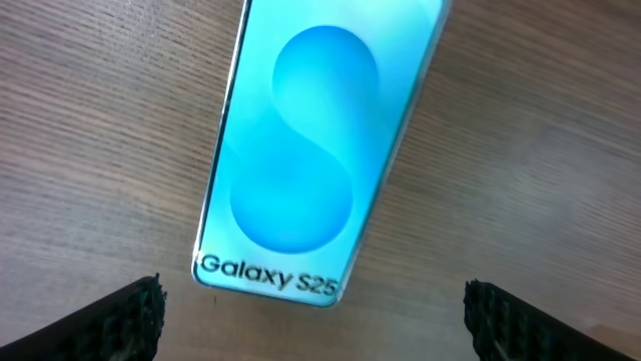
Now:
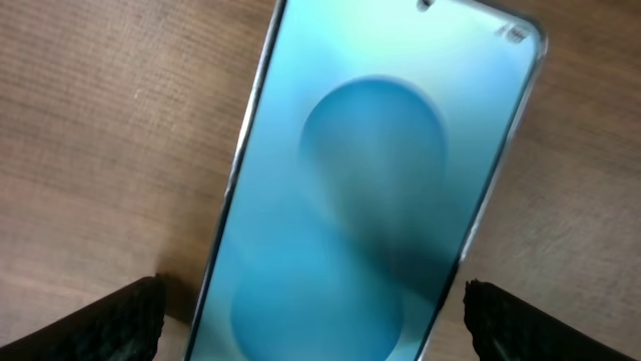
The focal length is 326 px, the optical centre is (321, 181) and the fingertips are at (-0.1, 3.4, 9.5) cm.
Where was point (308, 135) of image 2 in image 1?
[280, 67]
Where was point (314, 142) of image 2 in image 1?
[285, 73]
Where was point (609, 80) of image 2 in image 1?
[506, 30]
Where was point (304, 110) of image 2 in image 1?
[275, 50]
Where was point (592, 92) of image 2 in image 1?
[492, 39]
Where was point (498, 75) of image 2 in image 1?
[414, 25]
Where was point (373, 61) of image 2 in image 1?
[322, 16]
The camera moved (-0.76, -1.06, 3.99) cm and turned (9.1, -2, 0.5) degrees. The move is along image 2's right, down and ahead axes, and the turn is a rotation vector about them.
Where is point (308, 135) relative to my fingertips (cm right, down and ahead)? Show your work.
Same point in image 1: (280, 67)
Lens distortion: small
With the camera's turn undone = (280, 67) rotated by (-9.1, 2, -0.5) degrees = (292, 123)
Shift in x = 292 - 308 = -16 px
Pixels from centre = 292 - 321 = -29 px
Depth = (focal length · move right - pixels from centre · move ahead) / shift = (326 · (-0.76) - (-29) · 3.99) / (-16) = (-247.76 - (-115.71)) / (-16) = -132.05 / (-16) = 8.3 cm
Right of the camera = (x - centre x) · depth / focal length = (308 - 321) · 8.3 / 326 = -0.3 cm
Down from the camera = (y - centre y) · depth / focal length = (135 - 181) · 8.3 / 326 = -1.2 cm
Offset = (right, down, depth) - fingertips = (-0.3, -1.2, 8.3) - (-0.1, 3.4, 9.5) = (-0.2, -4.6, -1.2) cm
Is that point where the fingertips would close? no
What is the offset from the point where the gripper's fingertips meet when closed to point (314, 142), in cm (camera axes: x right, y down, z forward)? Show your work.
Same point in image 1: (285, 73)
Lens distortion: small
With the camera's turn undone = (285, 73) rotated by (-9.1, 2, -0.5) degrees = (297, 129)
Shift in x = 297 - 314 = -17 px
Pixels from centre = 297 - 321 = -24 px
Depth = (focal length · move right - pixels from centre · move ahead) / shift = (326 · (-0.76) - (-24) · 3.99) / (-17) = (-247.76 - (-95.76)) / (-17) = -152 / (-17) = 8.9 cm
Right of the camera = (x - centre x) · depth / focal length = (314 - 321) · 8.9 / 326 = -0.2 cm
Down from the camera = (y - centre y) · depth / focal length = (142 - 181) · 8.9 / 326 = -1.1 cm
Offset = (right, down, depth) - fingertips = (-0.2, -1.1, 8.9) - (-0.1, 3.4, 9.5) = (-0.1, -4.5, -0.6) cm
Is that point where the fingertips would close? no
